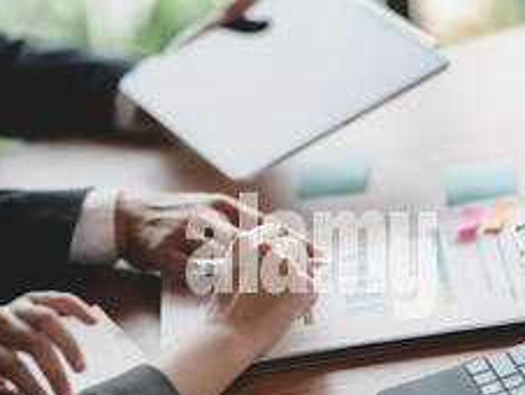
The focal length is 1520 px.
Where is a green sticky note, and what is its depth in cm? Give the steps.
Location: (335, 177)
Edge pixels: (298, 189), (370, 168)
Apparent size = √((370 − 298)² + (189 − 168)²) = 75 px
True size ≈ 6.7 cm
Distance from the camera = focal length × true size / apparent size = 1520 × 6.7 / 75 = 135.8 cm
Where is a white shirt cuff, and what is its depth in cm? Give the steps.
Location: (96, 231)
Edge pixels: (91, 263), (103, 189)
Apparent size = √((103 − 91)² + (263 − 189)²) = 75 px
True size ≈ 6.5 cm
Distance from the camera = focal length × true size / apparent size = 1520 × 6.5 / 75 = 131.7 cm
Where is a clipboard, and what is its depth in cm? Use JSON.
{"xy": [440, 326], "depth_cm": 116.1}
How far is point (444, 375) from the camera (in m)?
1.124
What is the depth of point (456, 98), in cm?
145.4
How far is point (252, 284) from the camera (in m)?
1.183
